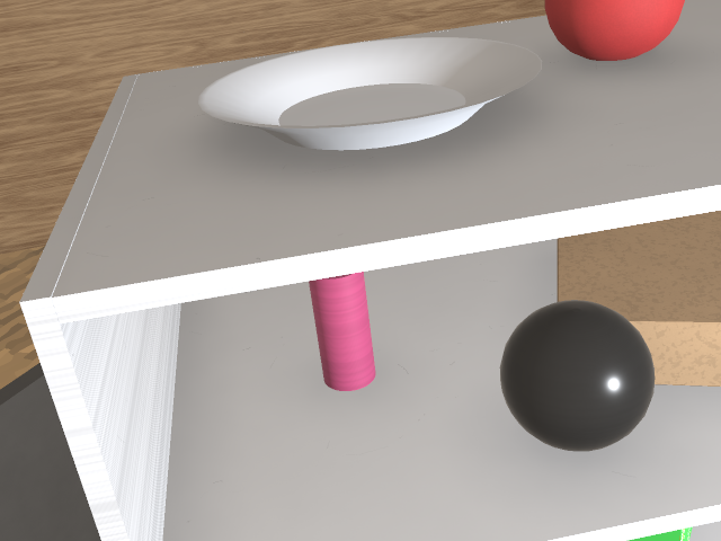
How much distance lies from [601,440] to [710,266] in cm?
14.3

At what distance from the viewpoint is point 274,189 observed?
0.303 meters

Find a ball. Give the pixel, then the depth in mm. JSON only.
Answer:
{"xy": [577, 375], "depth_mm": 328}

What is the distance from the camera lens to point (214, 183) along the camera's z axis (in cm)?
31.7

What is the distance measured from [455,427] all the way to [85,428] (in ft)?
0.614

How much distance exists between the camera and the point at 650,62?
407mm

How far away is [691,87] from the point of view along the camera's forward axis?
0.362m

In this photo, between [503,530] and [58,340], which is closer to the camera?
[58,340]

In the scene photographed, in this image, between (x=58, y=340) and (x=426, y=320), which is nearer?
(x=58, y=340)

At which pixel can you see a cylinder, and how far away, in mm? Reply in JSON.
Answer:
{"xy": [344, 330], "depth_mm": 409}

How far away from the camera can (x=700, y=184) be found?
0.265 meters

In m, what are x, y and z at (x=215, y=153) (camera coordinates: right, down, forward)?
(-0.063, -0.051, 0.351)

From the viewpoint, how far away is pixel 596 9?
384 mm

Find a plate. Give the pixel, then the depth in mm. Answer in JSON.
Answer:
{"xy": [371, 90], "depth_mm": 402}

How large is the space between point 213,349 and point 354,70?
183 mm

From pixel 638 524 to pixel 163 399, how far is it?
0.229 meters

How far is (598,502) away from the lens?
336mm

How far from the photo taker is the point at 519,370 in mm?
343

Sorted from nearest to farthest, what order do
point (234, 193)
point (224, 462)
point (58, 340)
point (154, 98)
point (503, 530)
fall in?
1. point (58, 340)
2. point (234, 193)
3. point (503, 530)
4. point (224, 462)
5. point (154, 98)

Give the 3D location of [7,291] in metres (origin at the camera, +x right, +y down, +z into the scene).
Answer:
(-1.184, 0.070, 2.701)
